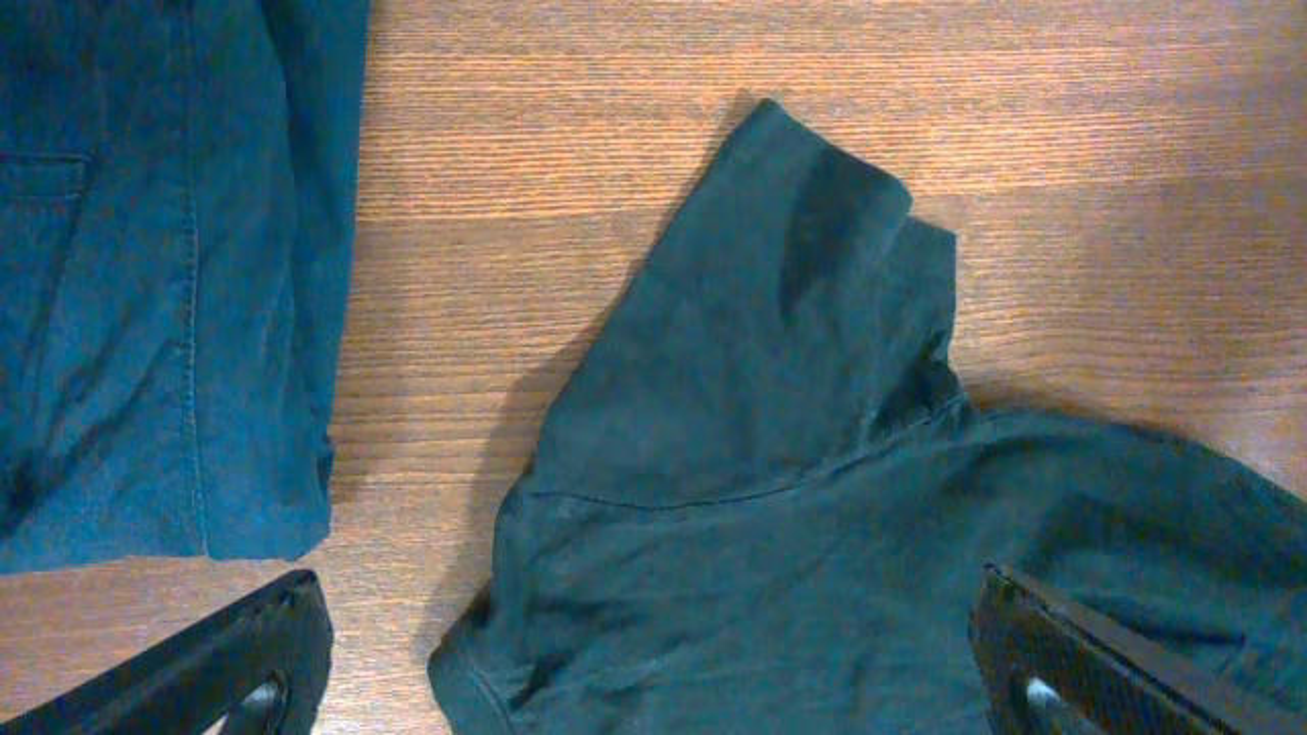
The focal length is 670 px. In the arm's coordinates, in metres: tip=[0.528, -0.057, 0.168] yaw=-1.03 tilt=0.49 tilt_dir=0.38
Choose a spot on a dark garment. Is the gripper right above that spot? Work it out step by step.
Dark garment: at (772, 493)
Spot straight below the gripper: (616, 464)
Offset right in the picture ≈ 0.064 m
Offset up in the picture ≈ -0.012 m
Picture right, in the arm's axes = (cos(yaw), sin(yaw)) = (cos(-1.03), sin(-1.03)) = (0.515, -0.857)
Picture up, in the arm's axes = (-sin(yaw), cos(yaw)) = (0.857, 0.515)
Move = offset right · picture right + offset up · picture up = 0.064 · (0.515, -0.857) + (-0.012) · (0.857, 0.515) = (0.023, -0.061) m
Goal = tip + move = (0.528, -0.057) + (0.023, -0.061) = (0.551, -0.118) m
Length of the move = √(0.023² + (-0.061)²) = 0.065 m
Lined up (within 0.02 m)? 0.065 ≥ 0.02, so no
